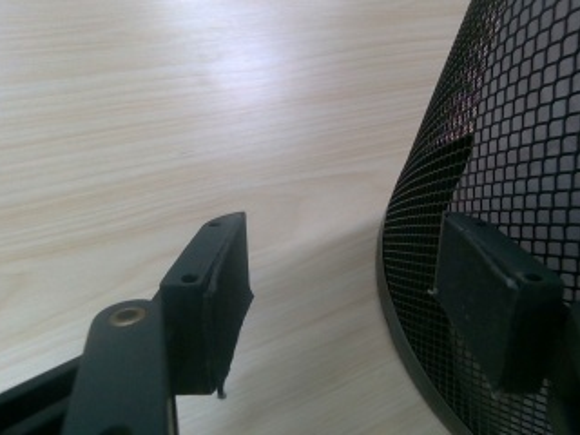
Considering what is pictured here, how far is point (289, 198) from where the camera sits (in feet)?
0.681

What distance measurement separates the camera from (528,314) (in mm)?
67

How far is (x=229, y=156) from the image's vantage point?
0.218 meters

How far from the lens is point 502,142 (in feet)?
0.297

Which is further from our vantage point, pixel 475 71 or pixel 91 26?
pixel 91 26

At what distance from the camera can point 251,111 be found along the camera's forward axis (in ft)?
0.791

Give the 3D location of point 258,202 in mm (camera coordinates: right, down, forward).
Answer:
(-16, -8, 203)

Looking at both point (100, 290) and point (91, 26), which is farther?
point (91, 26)

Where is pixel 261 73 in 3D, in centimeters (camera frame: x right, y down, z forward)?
(-1.9, -9.7, 26.4)

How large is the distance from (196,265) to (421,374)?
12.0 centimetres

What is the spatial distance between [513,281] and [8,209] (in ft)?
0.663

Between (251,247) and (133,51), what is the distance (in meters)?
0.164

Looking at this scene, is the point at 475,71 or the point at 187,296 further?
the point at 475,71

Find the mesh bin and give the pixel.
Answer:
(557,136)

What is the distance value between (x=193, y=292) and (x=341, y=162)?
16.7 centimetres

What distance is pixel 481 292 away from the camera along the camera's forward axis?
7.7cm

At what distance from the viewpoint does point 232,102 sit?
24.3cm

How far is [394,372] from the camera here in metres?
0.164
